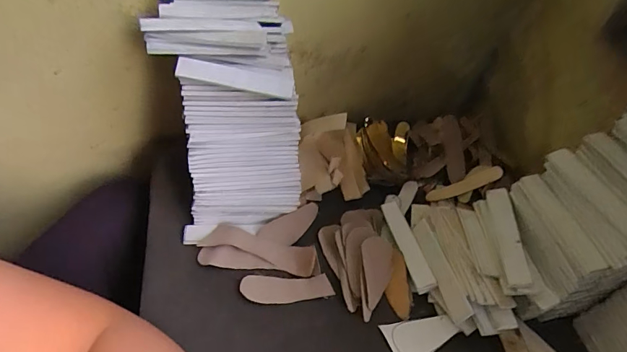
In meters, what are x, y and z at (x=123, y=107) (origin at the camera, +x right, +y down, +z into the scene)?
(-0.227, -0.081, 0.477)

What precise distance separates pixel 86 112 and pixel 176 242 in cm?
20.7

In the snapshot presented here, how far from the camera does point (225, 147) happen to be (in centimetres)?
39.4

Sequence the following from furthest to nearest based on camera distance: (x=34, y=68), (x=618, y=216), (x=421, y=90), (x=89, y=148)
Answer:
(x=421, y=90)
(x=89, y=148)
(x=34, y=68)
(x=618, y=216)

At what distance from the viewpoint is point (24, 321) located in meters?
0.243

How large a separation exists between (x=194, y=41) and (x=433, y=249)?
11.83 inches

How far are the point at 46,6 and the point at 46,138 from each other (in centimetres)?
16.9

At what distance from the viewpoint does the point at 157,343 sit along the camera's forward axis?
0.284m

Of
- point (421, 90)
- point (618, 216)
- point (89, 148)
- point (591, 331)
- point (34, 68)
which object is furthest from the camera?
point (421, 90)

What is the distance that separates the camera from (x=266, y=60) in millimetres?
391

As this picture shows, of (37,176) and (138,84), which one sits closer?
(138,84)

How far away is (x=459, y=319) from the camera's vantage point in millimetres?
358

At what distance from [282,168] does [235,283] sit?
0.399ft

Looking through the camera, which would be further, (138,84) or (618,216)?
(138,84)

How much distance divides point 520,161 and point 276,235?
0.304 m

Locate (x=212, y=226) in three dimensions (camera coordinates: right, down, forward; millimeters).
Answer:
(-106, 53, 418)

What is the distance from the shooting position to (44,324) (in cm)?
25.2

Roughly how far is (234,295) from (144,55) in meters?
0.275

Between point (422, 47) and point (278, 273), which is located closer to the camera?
point (278, 273)

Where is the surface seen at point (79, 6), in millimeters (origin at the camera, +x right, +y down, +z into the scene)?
(-229, -167, 392)

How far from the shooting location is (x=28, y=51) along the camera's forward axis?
412 mm

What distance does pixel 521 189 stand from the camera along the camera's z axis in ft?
1.300

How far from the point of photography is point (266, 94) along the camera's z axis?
383 mm
